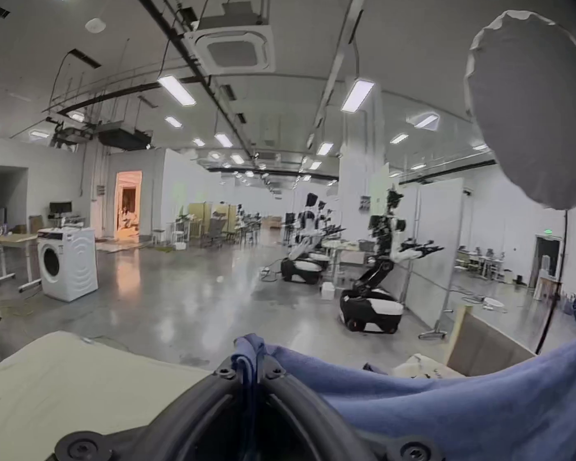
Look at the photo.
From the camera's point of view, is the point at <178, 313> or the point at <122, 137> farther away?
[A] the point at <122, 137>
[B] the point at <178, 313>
[A]
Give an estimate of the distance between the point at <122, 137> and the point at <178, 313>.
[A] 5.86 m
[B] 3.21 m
[A]
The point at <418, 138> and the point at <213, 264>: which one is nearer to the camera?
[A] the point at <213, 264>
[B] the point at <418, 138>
[A]
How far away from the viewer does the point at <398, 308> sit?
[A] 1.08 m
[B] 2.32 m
[B]
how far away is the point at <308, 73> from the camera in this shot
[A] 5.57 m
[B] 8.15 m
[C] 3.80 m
[A]
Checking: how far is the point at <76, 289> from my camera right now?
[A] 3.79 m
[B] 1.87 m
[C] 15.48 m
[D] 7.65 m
[B]
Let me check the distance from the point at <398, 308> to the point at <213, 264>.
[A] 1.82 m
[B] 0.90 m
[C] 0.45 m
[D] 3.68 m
[D]
